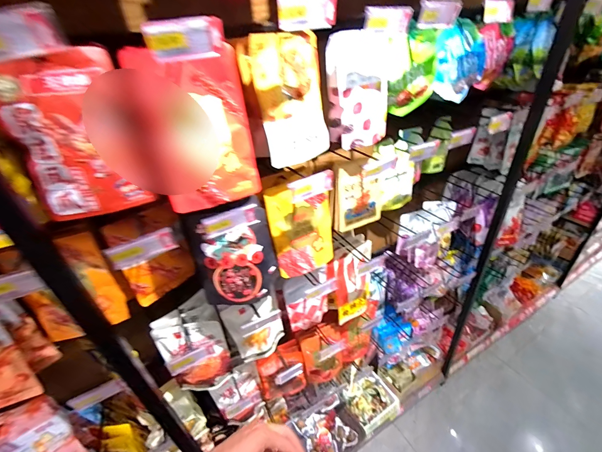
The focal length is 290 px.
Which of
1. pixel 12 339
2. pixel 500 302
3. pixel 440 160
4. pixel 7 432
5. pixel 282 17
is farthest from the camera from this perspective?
pixel 500 302

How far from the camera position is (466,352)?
1747 millimetres

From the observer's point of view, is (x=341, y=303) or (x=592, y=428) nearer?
(x=341, y=303)

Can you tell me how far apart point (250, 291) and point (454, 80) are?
0.754 m

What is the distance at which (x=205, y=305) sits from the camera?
0.803 meters

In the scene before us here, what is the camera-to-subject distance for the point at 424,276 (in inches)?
51.12

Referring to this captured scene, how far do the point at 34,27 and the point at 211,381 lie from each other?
847mm

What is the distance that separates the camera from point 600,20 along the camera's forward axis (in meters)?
1.135

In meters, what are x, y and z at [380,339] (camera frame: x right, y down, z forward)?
(0.395, 0.562, 1.421)

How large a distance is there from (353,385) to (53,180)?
160.2cm

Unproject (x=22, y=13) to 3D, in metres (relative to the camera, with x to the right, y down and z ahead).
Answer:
(-0.308, -0.234, 0.318)

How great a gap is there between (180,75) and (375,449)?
72.44 inches

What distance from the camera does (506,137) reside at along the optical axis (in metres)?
1.079

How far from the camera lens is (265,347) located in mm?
910

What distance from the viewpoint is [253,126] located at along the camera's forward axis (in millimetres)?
620

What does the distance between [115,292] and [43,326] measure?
5.96 inches

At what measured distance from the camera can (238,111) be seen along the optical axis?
51.4 cm

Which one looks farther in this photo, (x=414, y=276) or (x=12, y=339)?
(x=414, y=276)

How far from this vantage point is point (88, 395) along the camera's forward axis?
566 millimetres

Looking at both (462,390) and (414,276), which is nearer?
(414,276)

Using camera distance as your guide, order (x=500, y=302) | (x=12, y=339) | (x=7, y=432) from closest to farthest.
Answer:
1. (x=12, y=339)
2. (x=7, y=432)
3. (x=500, y=302)

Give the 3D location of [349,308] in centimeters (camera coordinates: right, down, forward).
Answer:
(16.8, 28.7, 99.5)

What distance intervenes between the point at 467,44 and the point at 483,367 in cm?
211.2
